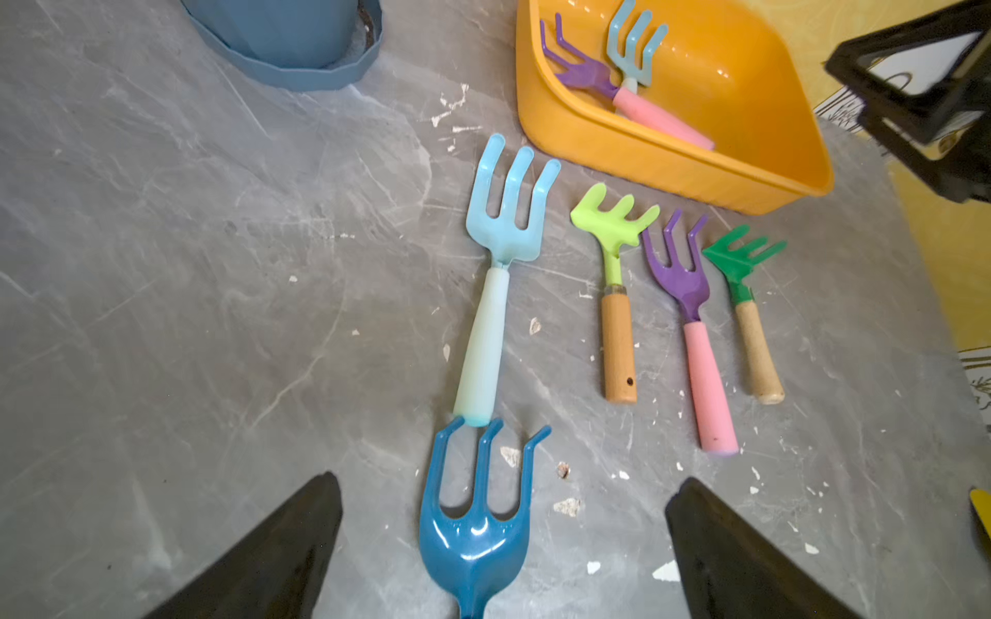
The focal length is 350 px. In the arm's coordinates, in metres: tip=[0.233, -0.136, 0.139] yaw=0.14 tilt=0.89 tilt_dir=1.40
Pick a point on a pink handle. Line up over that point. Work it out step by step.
Pink handle: pixel (717, 435)
Going straight down, the gripper lands at: (420, 464)
Offset right in the picture ≈ 0.227 m
Offset up in the picture ≈ 0.017 m
Picture right, in the arm's axes = (cos(yaw), sin(yaw)) = (cos(0.14), sin(0.14)) = (0.990, 0.140)
Picture up, in the arm's axes = (-sin(yaw), cos(yaw)) = (-0.140, 0.990)
Move = offset right × picture right + offset up × picture up = 0.227 × (0.990, 0.140) + 0.017 × (-0.140, 0.990) = (0.222, 0.049) m
New position = tip + move = (0.233, -0.136) + (0.222, 0.049) = (0.455, -0.087) m
Distance to move = √(0.222² + 0.049²) = 0.227 m
Lined up to begin with (within 0.02 m)? 0.227 ≥ 0.02, so no
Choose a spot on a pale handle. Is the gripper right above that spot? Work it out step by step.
Pale handle: pixel (769, 390)
Going straight down, the gripper lands at: (420, 464)
Offset right in the picture ≈ 0.292 m
Offset up in the picture ≈ 0.051 m
Picture right, in the arm's axes = (cos(yaw), sin(yaw)) = (cos(0.14), sin(0.14)) = (0.990, 0.140)
Picture up, in the arm's axes = (-sin(yaw), cos(yaw)) = (-0.140, 0.990)
Move = offset right × picture right + offset up × picture up = 0.292 × (0.990, 0.140) + 0.051 × (-0.140, 0.990) = (0.282, 0.091) m
New position = tip + move = (0.233, -0.136) + (0.282, 0.091) = (0.515, -0.045) m
Distance to move = √(0.282² + 0.091²) = 0.296 m
Lined up (within 0.02 m)? 0.296 ≥ 0.02, so no
